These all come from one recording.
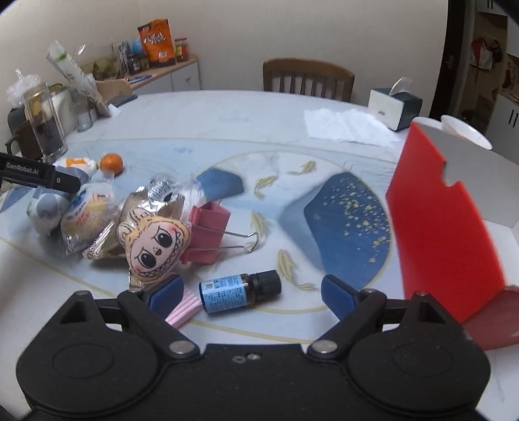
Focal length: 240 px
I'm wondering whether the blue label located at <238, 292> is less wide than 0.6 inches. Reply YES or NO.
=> NO.
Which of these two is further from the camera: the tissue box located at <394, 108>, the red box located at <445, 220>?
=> The tissue box.
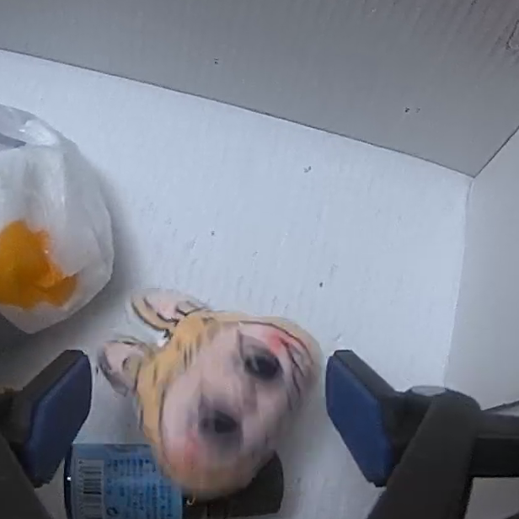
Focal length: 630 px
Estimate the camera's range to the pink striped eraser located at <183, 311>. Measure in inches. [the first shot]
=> ~6.9 inches.
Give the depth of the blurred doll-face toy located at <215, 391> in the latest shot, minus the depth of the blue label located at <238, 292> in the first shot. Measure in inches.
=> -1.3 inches.
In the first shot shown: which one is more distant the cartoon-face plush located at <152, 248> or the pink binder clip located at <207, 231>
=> The pink binder clip.
